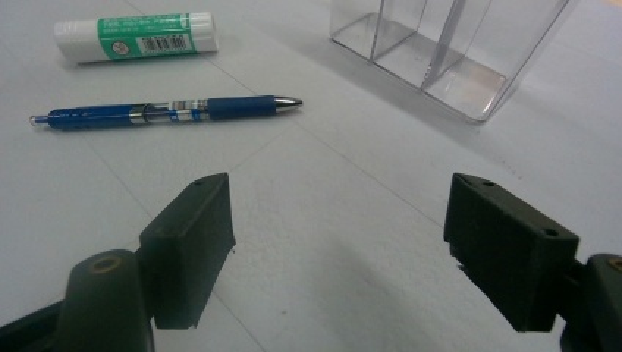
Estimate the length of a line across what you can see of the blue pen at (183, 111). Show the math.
Actual span ≈ 15.6 cm
Opposite edges: (31, 121), (301, 104)
Apparent span = √((301 - 31)² + (121 - 104)²) = 271 px
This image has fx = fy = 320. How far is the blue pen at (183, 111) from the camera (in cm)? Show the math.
Distance from the camera = focal length × actual span / apparent span = 320 × 15.6 / 271 = 18.4 cm
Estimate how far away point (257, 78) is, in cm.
21.8
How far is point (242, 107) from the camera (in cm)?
18.7
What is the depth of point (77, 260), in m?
0.141
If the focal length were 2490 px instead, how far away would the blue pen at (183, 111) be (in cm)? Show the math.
Distance from the camera = focal length × actual span / apparent span = 2490 × 15.6 / 271 = 143.3 cm
